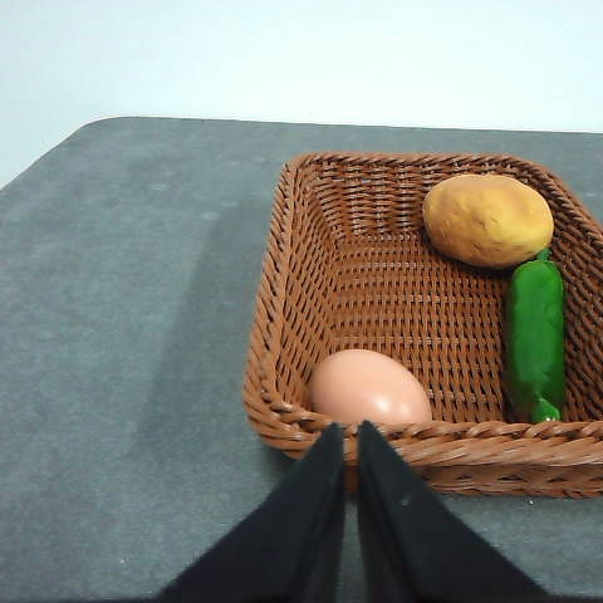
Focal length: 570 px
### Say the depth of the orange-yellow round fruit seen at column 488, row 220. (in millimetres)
The orange-yellow round fruit seen at column 488, row 220 has a depth from the camera of 350 millimetres.

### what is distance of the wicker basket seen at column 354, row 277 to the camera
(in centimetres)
The depth of the wicker basket seen at column 354, row 277 is 38.7 centimetres.

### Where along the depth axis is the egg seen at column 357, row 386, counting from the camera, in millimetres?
The distance from the camera to the egg seen at column 357, row 386 is 238 millimetres.

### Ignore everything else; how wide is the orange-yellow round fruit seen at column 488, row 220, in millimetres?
The real width of the orange-yellow round fruit seen at column 488, row 220 is roughly 82 millimetres.

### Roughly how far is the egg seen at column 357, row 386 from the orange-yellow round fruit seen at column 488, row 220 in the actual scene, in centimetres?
distance from the egg seen at column 357, row 386 to the orange-yellow round fruit seen at column 488, row 220 is roughly 16.3 centimetres

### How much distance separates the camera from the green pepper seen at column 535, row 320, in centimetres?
The z-distance from the camera to the green pepper seen at column 535, row 320 is 30.1 centimetres.

